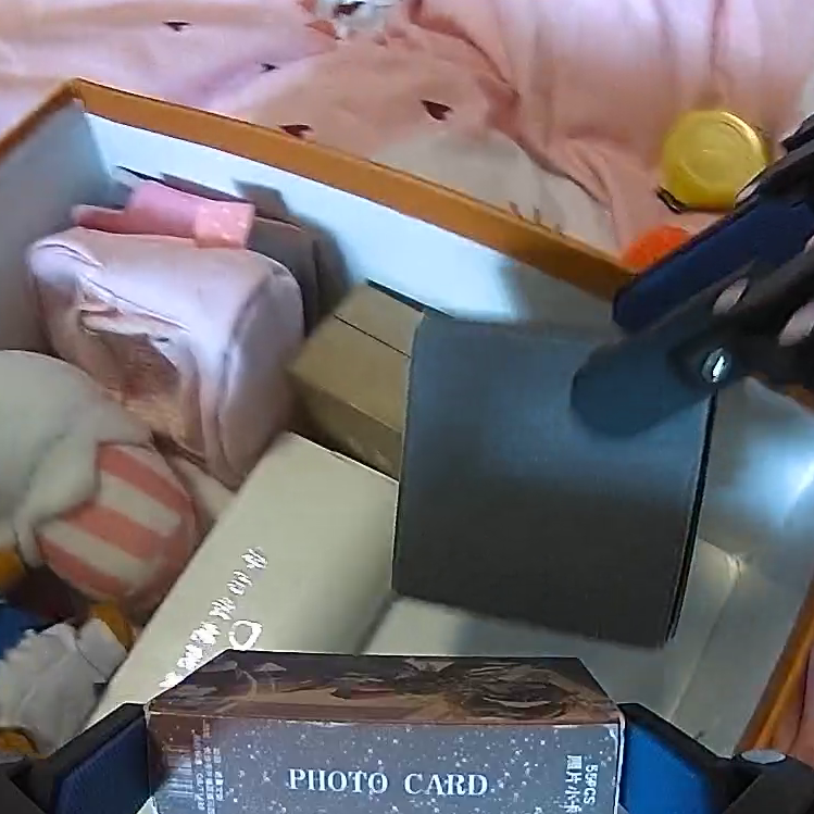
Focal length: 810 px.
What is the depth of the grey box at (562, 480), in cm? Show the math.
Real size ≈ 7.1 cm
Edge pixels: (401, 455), (701, 503)
Apparent size = √((701 − 401)² + (503 − 455)²) = 304 px
Depth = focal length × real size / apparent size = 810 × 7.1 / 304 = 18.9 cm
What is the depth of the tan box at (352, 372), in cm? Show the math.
Real size ≈ 5.7 cm
Edge pixels: (343, 449), (363, 286)
Apparent size = √((363 − 343)² + (449 − 286)²) = 164 px
Depth = focal length × real size / apparent size = 810 × 5.7 / 164 = 28.2 cm
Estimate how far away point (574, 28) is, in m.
0.342
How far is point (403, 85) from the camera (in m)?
0.355
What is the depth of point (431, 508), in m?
0.194
